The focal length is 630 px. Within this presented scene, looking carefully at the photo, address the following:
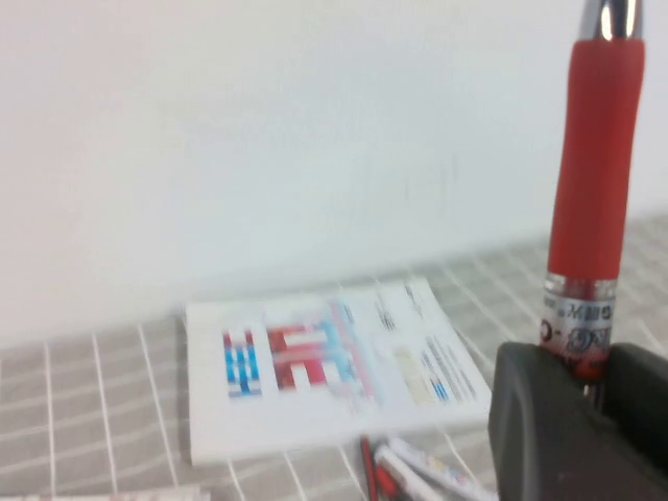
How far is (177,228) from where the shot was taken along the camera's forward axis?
2.213 feet

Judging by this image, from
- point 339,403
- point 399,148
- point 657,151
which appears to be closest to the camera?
point 339,403

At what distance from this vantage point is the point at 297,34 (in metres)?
0.61

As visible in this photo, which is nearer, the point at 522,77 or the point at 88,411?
the point at 88,411

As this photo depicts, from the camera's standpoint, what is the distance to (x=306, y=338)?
674 millimetres

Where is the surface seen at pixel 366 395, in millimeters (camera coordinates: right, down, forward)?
(38, 131, 607)

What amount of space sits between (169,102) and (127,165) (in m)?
0.07

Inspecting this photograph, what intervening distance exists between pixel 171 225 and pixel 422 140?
296 millimetres

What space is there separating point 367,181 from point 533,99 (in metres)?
0.22

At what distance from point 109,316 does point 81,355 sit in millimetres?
54

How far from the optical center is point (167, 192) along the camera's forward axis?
64.8 centimetres

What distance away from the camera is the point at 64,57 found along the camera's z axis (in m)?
0.55

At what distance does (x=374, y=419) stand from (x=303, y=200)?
25.8 centimetres

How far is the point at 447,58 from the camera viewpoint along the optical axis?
67.8 centimetres

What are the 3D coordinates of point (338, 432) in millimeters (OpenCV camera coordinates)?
(10, 157, 572)

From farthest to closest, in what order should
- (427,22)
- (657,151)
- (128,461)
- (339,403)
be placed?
(657,151) > (427,22) > (339,403) > (128,461)

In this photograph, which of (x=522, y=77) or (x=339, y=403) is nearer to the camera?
(x=339, y=403)

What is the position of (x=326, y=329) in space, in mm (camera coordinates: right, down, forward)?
(-1, 77, 688)

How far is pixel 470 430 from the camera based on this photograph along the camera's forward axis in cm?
58.5

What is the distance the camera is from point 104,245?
657mm

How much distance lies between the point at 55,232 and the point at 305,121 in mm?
273

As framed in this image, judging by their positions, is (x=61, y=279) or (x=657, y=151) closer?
(x=61, y=279)

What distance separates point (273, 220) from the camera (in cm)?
71.1
